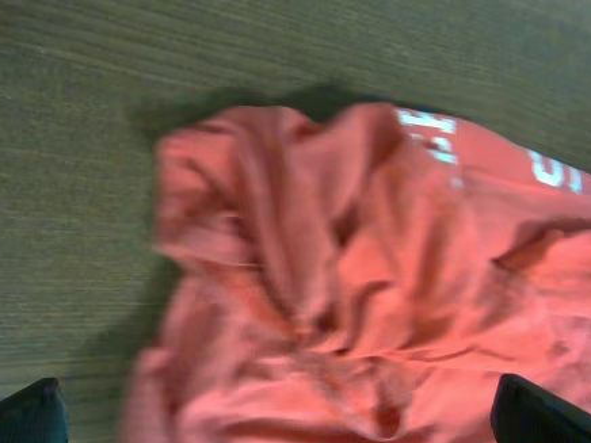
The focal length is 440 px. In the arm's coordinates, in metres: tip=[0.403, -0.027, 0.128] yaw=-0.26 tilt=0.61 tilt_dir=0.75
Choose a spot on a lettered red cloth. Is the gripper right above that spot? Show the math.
Lettered red cloth: pixel (412, 262)
Spot straight below the gripper: (186, 324)
Gap right in the picture ≈ 0.120 m
Gap up in the picture ≈ 0.033 m
Picture right, in the arm's axes = (cos(yaw), sin(yaw)) = (cos(-0.26), sin(-0.26)) = (0.966, -0.257)
Picture up, in the arm's axes = (-sin(yaw), cos(yaw)) = (0.257, 0.966)
Move = gap right × picture right + gap up × picture up = 0.120 × (0.966, -0.257) + 0.033 × (0.257, 0.966) = (0.124, 0.001) m
Goal = tip + move = (0.403, -0.027) + (0.124, 0.001) = (0.527, -0.026) m
Length of the move = √(0.124² + 0.001²) = 0.124 m
Lined up (within 0.02 m)? 0.124 ≥ 0.02, so no
